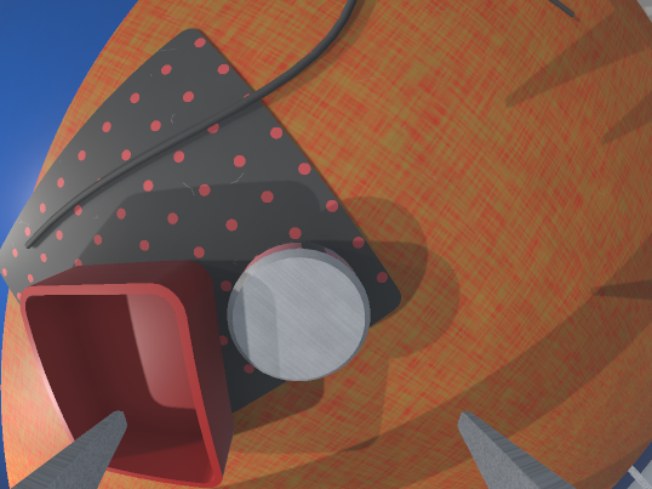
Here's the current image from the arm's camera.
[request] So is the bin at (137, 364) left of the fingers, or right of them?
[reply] left
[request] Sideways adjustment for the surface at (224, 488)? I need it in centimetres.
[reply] left: 7.3 cm
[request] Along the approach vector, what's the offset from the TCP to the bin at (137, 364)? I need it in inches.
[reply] approx. 5.4 in
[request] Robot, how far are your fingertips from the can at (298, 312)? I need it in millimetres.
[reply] approx. 101 mm
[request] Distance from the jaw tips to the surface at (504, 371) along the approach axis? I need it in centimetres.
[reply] approx. 13.7 cm
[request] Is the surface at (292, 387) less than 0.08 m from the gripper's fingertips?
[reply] no
